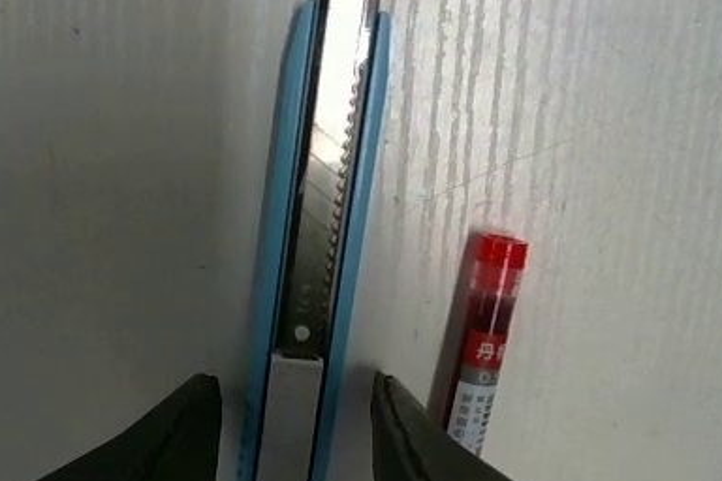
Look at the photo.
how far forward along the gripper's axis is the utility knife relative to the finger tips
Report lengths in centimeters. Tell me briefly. Approx. 1.1 centimetres.
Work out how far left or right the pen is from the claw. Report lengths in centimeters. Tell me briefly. Something like 3.6 centimetres right.
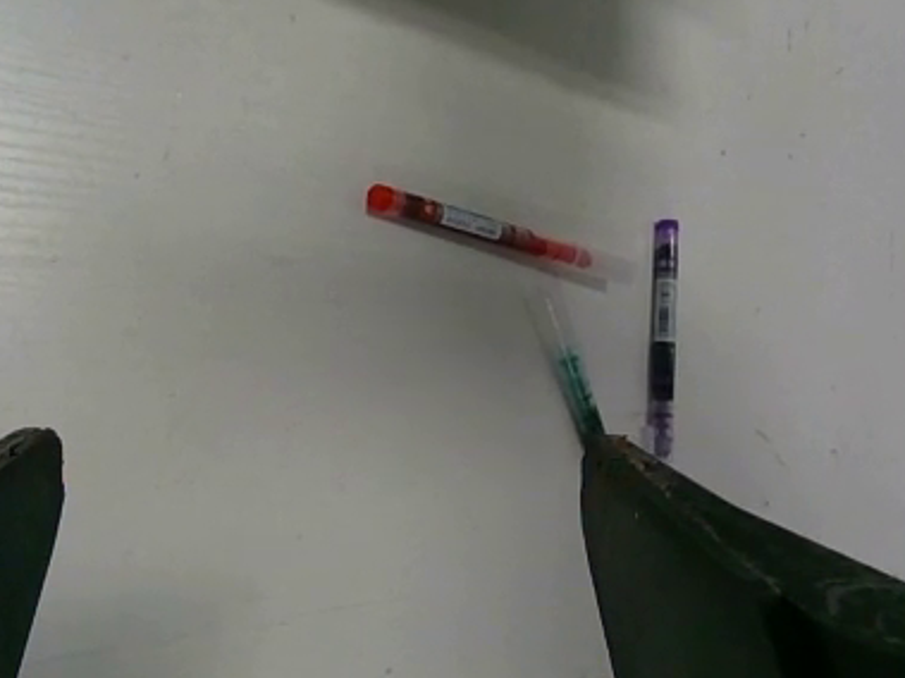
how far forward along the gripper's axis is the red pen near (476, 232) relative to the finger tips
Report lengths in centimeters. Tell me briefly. Approx. 17.7 centimetres.
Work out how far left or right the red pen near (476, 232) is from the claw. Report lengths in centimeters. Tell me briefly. Something like 5.2 centimetres right.
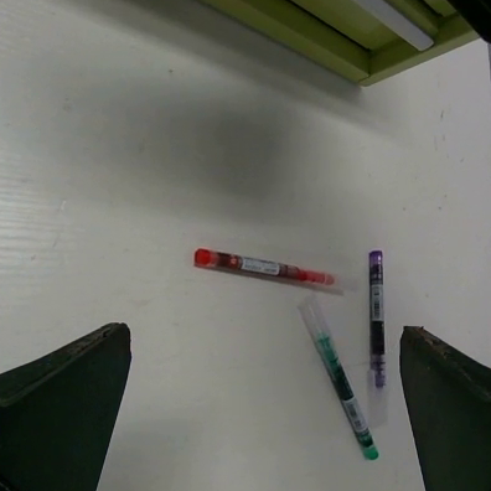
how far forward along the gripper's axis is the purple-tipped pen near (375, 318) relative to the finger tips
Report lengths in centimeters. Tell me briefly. Approx. 14.7 centimetres.
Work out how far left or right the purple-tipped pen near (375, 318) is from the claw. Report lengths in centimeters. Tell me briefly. Something like 8.2 centimetres right.
